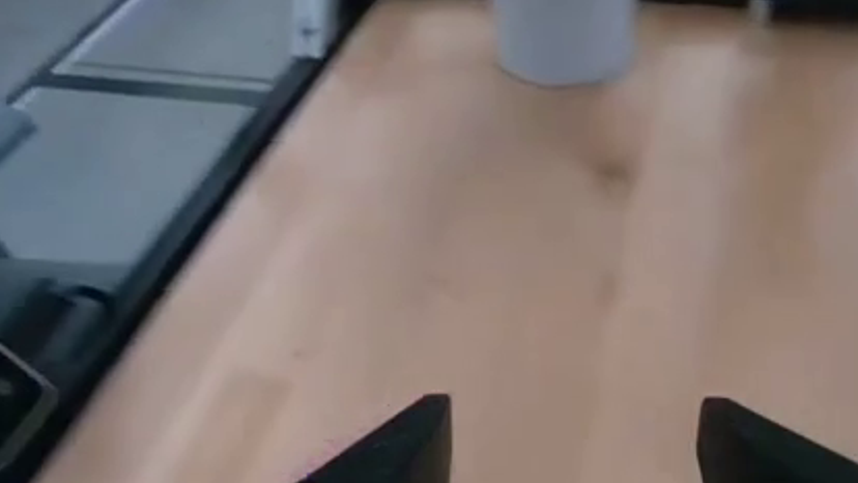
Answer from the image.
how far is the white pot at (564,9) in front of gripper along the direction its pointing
33.6 cm
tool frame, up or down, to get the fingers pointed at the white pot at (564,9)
up
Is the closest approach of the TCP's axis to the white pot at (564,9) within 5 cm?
no
